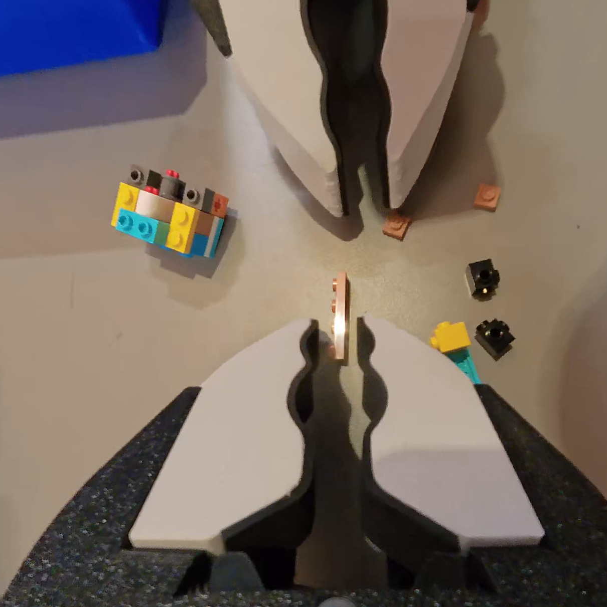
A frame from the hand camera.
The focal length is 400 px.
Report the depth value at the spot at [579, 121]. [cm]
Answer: It's about 15.0cm away.
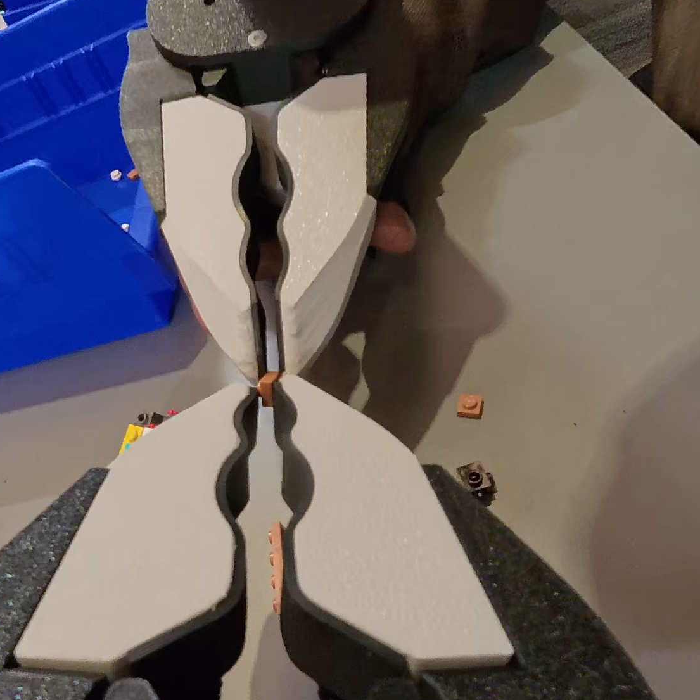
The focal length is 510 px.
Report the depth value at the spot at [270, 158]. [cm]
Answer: It's about 18.9cm away.
